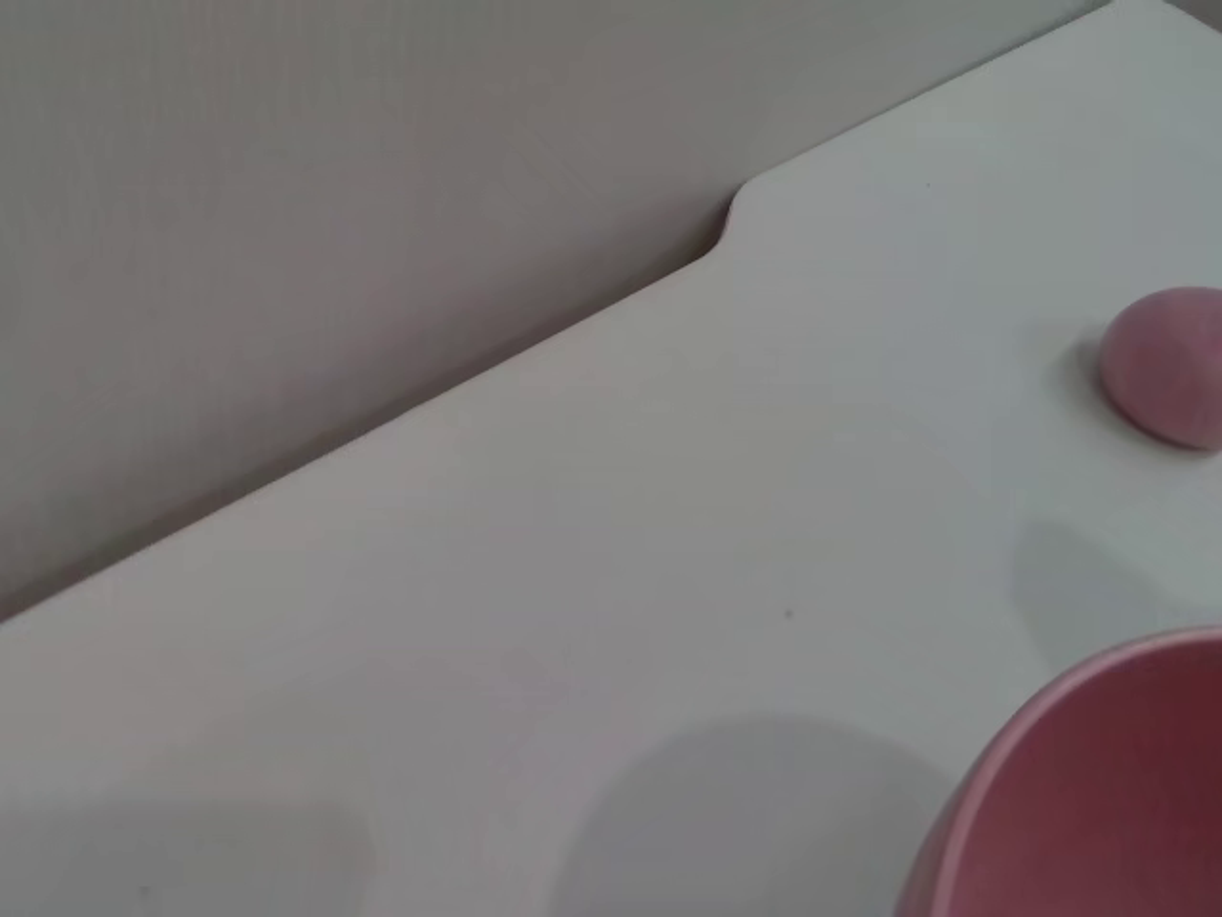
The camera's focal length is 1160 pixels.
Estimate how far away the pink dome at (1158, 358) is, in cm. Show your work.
Actual span: about 5.7 cm
Endpoints: (1158, 293), (1158, 440)
Span in pixels = 440 - 293 = 147 px
Depth = focal length * actual span / span in pixels = 1160 * 5.7 / 147 = 45.0 cm
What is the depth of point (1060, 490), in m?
0.433
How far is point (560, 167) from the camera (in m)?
0.409
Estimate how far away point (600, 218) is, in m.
0.450
